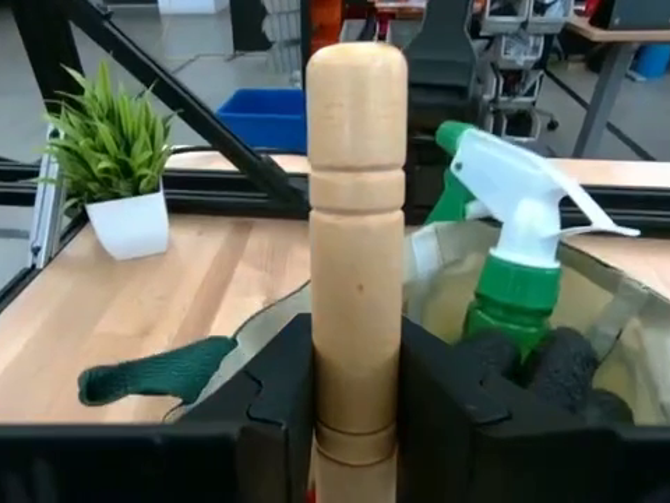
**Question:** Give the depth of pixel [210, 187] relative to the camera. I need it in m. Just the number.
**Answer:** 0.518

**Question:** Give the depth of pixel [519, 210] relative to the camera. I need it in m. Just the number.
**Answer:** 0.191

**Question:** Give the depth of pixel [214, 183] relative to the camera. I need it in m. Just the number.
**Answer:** 0.516

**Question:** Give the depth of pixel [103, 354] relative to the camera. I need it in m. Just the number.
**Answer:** 0.327

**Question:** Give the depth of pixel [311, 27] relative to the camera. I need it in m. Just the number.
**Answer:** 2.286

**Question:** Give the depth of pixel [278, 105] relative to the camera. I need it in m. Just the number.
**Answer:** 2.302

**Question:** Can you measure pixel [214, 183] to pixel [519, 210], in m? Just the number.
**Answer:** 0.396

